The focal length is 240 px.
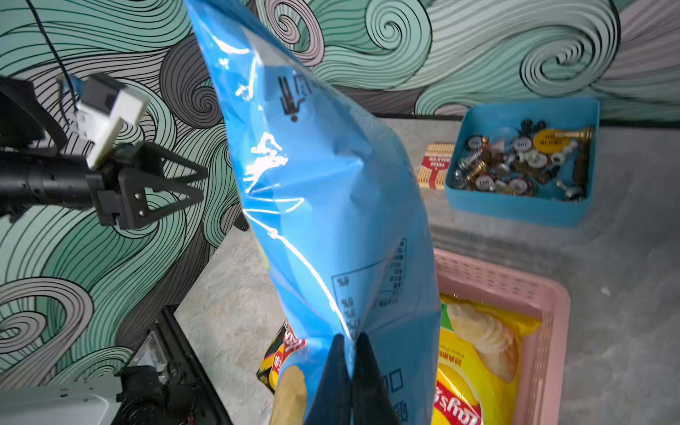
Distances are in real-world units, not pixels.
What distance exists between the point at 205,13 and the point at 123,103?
27.5 cm

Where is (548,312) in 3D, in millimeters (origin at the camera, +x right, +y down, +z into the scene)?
(236, 113, 279)

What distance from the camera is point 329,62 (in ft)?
2.10

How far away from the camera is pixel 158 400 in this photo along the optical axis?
42.1 cm

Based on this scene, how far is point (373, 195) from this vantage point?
81mm

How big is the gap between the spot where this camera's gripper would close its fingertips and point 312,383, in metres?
0.02

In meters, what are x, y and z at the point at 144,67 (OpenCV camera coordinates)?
(-0.475, -0.311, 0.559)

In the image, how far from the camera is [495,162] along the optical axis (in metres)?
0.42

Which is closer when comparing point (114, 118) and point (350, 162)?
point (350, 162)

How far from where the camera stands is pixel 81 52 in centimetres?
48.6

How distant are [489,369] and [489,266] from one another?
0.10 metres

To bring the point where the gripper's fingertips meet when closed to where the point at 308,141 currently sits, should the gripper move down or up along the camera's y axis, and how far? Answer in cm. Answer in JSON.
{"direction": "up", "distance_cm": 7.1}

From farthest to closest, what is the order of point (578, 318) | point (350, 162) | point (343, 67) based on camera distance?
point (343, 67) > point (578, 318) > point (350, 162)

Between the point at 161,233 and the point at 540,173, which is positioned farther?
the point at 161,233

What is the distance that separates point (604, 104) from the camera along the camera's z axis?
39.4cm

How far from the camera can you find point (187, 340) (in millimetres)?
606

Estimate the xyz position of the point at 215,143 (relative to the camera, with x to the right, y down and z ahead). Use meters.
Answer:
(-0.388, -0.185, 0.708)

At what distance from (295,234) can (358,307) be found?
31 mm

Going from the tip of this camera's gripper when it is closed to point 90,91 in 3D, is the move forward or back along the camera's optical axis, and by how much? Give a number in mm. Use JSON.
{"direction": "forward", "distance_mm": 150}

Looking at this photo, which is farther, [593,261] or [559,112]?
[559,112]

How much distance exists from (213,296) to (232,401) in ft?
0.83

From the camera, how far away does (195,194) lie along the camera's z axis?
1.013 ft

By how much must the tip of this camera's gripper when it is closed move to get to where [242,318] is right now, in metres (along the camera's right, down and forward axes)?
(-0.242, 0.185, 0.459)

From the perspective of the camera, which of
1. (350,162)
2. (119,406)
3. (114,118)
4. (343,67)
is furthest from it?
(343,67)

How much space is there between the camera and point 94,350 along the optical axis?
23.85 inches

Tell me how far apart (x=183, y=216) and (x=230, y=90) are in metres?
0.75

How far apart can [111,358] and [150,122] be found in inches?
23.33
